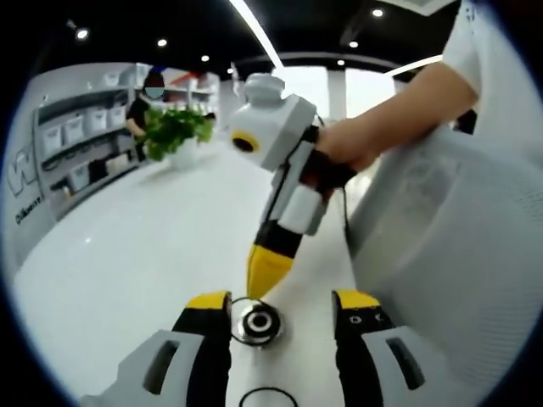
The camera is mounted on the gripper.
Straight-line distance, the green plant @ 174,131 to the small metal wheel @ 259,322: 29.2 inches.
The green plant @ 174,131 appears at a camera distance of 23.5 inches.
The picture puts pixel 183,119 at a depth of 23.7 inches.
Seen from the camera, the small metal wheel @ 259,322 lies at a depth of 5.1 inches.
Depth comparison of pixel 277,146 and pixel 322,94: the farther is pixel 322,94.
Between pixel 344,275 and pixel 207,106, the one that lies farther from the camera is pixel 207,106.
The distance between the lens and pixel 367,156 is 6.7 inches.
